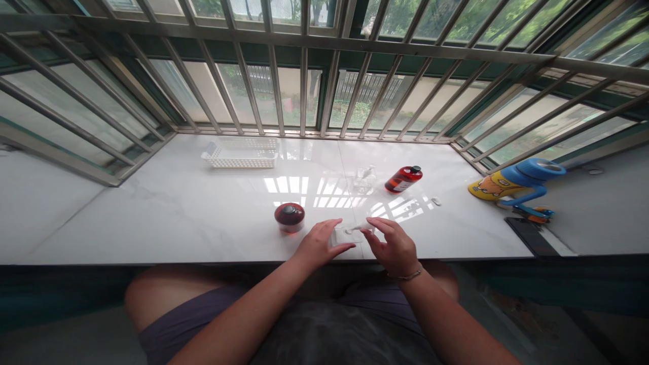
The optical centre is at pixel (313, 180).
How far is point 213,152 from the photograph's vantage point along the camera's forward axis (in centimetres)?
60.8

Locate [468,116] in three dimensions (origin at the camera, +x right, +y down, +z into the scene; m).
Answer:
(0.708, -0.387, 0.716)

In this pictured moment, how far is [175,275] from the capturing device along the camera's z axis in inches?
17.20

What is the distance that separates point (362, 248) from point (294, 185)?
36.21 inches

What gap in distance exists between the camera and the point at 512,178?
0.488m

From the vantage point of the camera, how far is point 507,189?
51.4 centimetres

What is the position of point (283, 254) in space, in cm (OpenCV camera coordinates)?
(-8.2, 26.2, 41.8)

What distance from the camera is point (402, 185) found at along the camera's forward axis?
0.523m

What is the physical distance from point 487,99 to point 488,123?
0.156 metres

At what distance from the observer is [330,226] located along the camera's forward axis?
385 mm

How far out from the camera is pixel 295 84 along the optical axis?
630.0cm

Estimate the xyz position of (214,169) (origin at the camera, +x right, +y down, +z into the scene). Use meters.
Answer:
(-0.393, -0.057, 0.616)

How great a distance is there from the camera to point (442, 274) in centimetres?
52.5

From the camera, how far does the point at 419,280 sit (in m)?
0.291

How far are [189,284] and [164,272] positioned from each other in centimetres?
10.2

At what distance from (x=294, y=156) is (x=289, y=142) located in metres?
0.145

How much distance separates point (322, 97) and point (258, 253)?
0.776m
